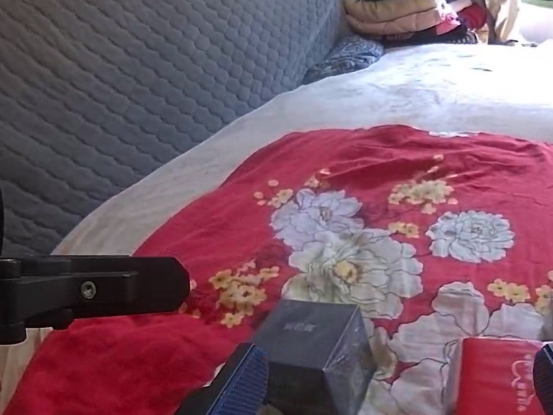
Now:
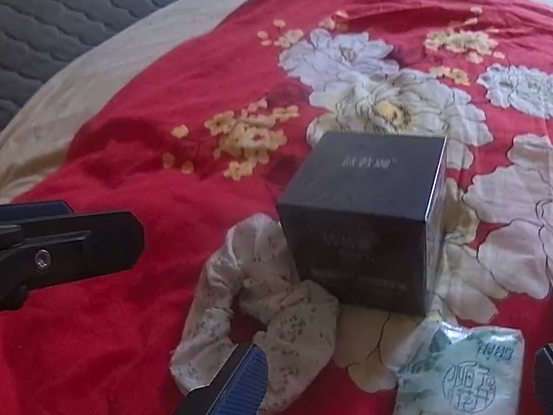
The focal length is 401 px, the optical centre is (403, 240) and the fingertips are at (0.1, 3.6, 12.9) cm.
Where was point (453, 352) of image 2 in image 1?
out of view
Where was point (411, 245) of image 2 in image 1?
[322, 386]
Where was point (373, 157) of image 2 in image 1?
[305, 322]
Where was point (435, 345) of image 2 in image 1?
out of view
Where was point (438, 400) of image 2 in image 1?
out of view
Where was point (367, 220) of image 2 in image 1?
[292, 369]
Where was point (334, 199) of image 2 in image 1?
[273, 354]
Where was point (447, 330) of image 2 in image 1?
out of view
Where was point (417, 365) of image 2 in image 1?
out of view
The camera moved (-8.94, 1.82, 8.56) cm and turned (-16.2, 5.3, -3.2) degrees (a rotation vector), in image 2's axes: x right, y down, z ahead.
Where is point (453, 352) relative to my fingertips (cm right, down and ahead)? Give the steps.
Match in image 1: out of view, so can't triangulate
Depth ~ 17.9 cm
Right of the camera ~ 2.3 cm
Down from the camera ~ 5.2 cm
From the fingertips = (right, down, depth) - fingertips = (2.3, 5.2, 17.9) - (0.1, 3.6, 12.9) = (2.2, 1.6, 5.0) cm
Is that point where the fingertips would close? no
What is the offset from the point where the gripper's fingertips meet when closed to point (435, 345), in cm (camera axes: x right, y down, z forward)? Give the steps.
Match in image 1: out of view, so can't triangulate
Depth ~ 18.2 cm
Right of the camera = (x - centre x) * depth / focal length = (435 - 403) * 18.2 / 401 = 1.5 cm
Down from the camera = (y - centre y) * depth / focal length = (345 - 240) * 18.2 / 401 = 4.8 cm
From the fingertips = (right, down, depth) - fingertips = (1.5, 4.8, 18.2) - (0.1, 3.6, 12.9) = (1.4, 1.2, 5.3) cm
Is that point where the fingertips would close? no
